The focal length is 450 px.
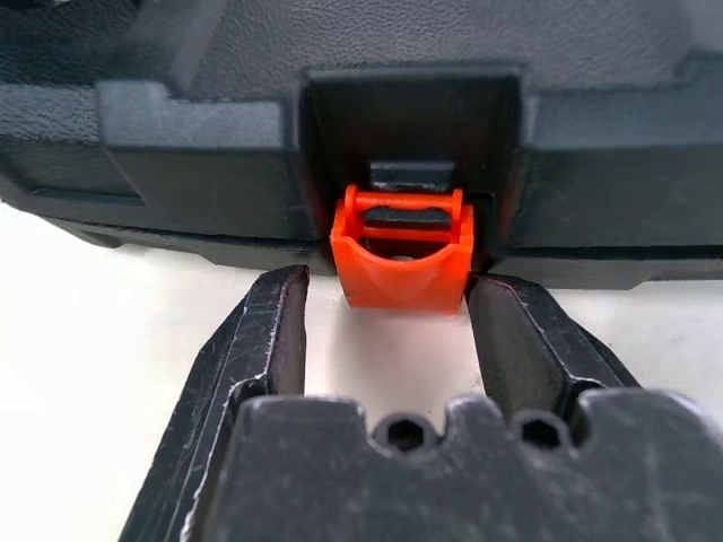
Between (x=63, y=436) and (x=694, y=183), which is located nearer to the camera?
(x=694, y=183)

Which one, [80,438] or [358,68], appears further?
[80,438]

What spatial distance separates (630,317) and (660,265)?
28 millimetres

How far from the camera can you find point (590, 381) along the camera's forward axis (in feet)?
0.200

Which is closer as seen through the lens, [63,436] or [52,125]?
[52,125]

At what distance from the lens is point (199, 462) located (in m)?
0.053

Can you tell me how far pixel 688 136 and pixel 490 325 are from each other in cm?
4.6

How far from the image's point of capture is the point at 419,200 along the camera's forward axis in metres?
0.084

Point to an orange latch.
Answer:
(402, 254)

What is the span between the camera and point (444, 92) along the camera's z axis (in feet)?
0.223

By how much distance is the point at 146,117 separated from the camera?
74 millimetres

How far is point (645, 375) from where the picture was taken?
103mm

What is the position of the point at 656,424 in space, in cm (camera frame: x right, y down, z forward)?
(3.4, 1.8, 4.9)

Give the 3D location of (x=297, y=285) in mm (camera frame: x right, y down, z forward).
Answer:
(-12, 4, 94)

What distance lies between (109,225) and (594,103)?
10.6 centimetres

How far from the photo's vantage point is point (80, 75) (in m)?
0.079

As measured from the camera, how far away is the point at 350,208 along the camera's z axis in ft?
0.282
